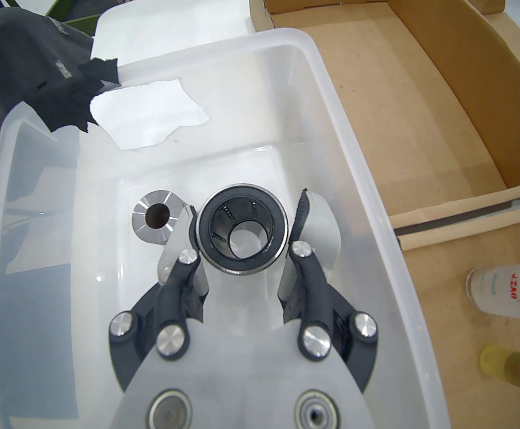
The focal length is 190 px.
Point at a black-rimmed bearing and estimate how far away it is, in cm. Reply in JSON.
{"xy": [237, 209], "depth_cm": 12.5}
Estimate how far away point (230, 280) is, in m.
0.167
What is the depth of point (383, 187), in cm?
17.7
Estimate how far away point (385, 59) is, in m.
0.217
